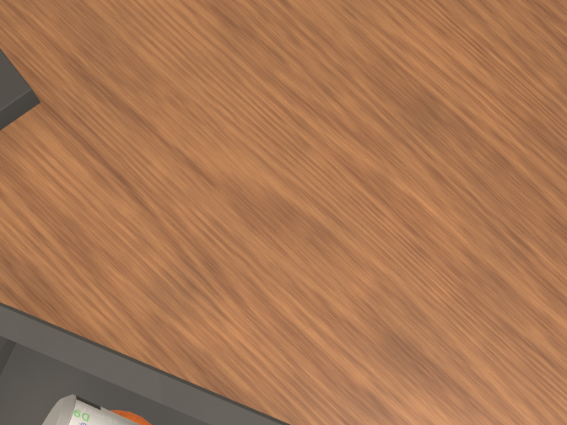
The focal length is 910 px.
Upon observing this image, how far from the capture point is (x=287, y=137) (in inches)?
23.72

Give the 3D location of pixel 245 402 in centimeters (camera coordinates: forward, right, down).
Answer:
(56.8, -2.4, 11.9)

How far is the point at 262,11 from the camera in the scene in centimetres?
61.8

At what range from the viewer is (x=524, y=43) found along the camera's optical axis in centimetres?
62.6

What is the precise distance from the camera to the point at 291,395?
0.570 m

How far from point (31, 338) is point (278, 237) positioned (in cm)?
22.0

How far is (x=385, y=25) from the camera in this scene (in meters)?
0.622

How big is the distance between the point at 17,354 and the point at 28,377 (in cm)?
1.6

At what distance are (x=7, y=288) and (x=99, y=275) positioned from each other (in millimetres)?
57

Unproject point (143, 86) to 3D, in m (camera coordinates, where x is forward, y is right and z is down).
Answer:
(0.603, -0.092, -0.084)

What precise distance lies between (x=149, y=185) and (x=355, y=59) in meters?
0.163

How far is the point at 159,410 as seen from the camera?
560 millimetres

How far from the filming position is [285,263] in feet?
1.923

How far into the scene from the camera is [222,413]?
39.9cm

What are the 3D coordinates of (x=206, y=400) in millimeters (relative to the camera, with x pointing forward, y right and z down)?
(400, -34, 83)

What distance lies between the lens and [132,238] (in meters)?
0.584
